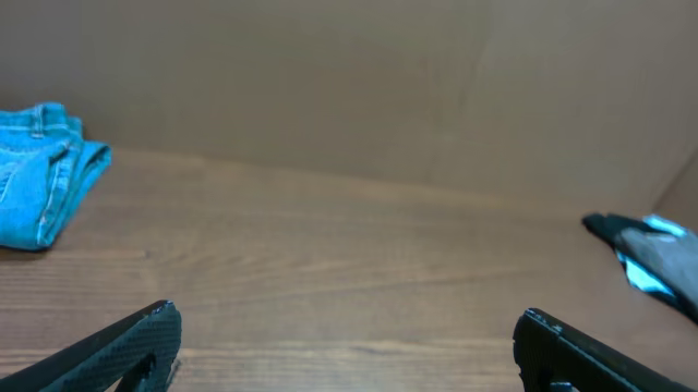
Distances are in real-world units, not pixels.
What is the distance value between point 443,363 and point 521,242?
337 millimetres

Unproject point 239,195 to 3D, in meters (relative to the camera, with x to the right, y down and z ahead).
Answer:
(-0.165, -0.002, 0.529)

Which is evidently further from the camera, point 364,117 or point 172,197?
point 364,117

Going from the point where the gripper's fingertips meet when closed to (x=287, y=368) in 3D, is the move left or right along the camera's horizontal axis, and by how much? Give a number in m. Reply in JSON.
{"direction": "left", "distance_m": 0.055}

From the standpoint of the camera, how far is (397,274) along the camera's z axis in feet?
1.510

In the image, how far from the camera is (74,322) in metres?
0.302

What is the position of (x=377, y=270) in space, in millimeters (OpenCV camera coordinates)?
(36, 95, 457)

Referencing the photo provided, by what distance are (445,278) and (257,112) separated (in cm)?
38.5

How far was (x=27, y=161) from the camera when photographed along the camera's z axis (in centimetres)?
38.8

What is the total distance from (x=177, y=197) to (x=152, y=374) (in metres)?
0.448

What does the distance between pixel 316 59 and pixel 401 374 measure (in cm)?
45.0

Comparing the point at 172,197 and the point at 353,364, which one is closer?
the point at 353,364

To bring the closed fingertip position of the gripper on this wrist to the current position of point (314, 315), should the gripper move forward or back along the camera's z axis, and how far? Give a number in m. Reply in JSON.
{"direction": "forward", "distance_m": 0.277}

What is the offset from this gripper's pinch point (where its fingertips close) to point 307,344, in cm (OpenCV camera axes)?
(-4.0, 10.8, 24.4)

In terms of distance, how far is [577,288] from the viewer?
53.4cm

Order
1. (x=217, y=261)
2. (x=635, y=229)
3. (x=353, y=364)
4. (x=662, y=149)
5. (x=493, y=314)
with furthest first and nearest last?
1. (x=662, y=149)
2. (x=635, y=229)
3. (x=493, y=314)
4. (x=217, y=261)
5. (x=353, y=364)

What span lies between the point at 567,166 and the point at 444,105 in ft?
1.181

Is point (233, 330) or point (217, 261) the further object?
point (217, 261)

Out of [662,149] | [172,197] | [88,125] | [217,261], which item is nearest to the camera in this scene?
[217,261]

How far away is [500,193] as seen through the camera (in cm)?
77.6

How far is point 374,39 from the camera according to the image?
55.2 cm

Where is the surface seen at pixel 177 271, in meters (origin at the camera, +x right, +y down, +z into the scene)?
(-0.185, 0.080, 0.376)

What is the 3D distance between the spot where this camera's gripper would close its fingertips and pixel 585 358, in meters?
0.054

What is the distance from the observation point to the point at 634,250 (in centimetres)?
62.2

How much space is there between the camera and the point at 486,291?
0.473 m

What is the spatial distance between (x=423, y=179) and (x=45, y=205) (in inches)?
23.09

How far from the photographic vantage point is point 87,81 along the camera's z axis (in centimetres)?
50.0
